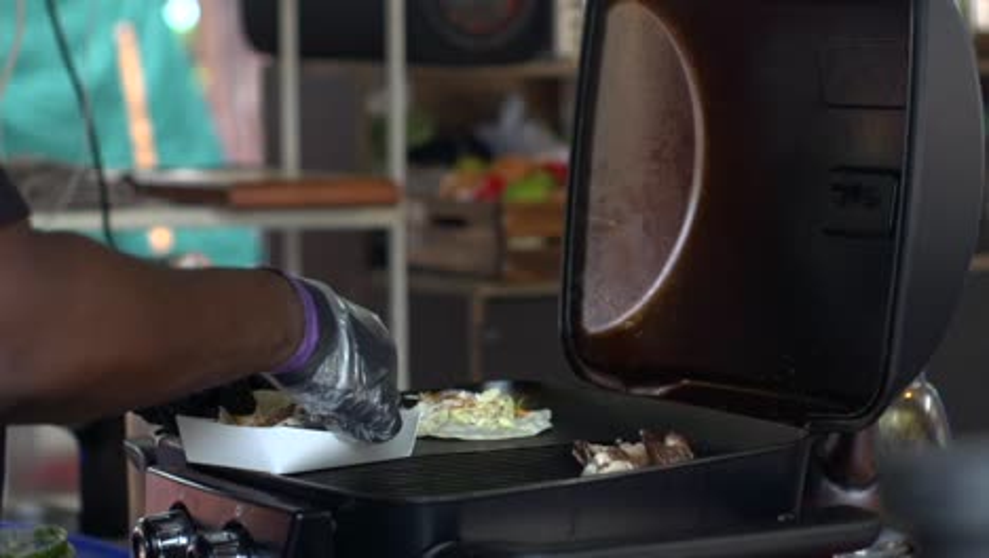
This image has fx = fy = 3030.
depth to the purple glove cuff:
7 ft
